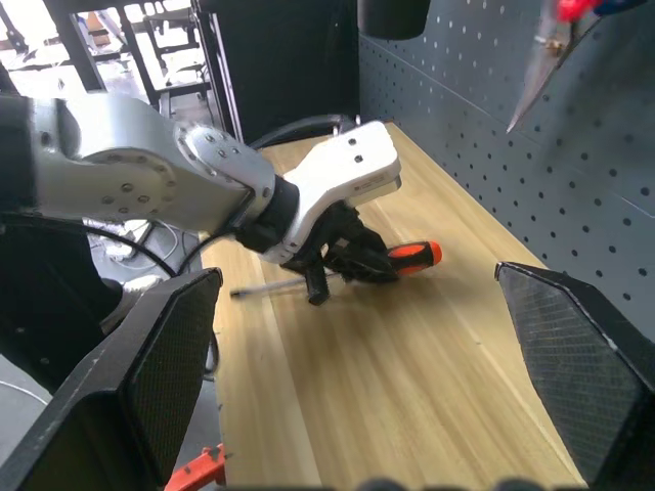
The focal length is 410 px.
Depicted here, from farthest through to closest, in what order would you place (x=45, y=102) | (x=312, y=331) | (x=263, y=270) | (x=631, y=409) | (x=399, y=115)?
(x=399, y=115) > (x=263, y=270) > (x=312, y=331) > (x=45, y=102) > (x=631, y=409)

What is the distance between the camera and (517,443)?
9.55 inches

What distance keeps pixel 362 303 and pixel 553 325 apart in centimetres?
26.0

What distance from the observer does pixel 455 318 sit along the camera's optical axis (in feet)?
1.04

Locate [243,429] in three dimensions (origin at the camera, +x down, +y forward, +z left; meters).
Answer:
(0.121, 0.264, 0.052)

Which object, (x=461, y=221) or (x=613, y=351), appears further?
(x=461, y=221)

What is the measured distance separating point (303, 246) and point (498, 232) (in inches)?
8.42

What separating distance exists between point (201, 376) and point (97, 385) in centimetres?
3.1

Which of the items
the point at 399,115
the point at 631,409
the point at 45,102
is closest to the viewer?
the point at 631,409

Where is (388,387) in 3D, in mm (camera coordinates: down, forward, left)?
(97, 277, -46)

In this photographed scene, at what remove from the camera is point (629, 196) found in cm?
25.3

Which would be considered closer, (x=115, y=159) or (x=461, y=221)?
(x=115, y=159)

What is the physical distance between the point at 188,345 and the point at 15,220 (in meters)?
0.18

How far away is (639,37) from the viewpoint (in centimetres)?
22.4

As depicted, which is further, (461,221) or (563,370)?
(461,221)

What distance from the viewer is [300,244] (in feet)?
0.90

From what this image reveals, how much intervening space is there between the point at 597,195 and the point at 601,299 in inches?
9.83

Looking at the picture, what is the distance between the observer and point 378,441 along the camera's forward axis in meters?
0.25

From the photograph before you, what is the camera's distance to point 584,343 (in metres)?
0.07

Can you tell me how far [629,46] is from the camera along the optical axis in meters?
0.23

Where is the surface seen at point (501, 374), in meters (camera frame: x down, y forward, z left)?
(0.089, 0.275, -0.124)

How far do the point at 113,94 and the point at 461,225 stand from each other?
0.32m

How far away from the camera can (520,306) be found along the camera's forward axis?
94 mm
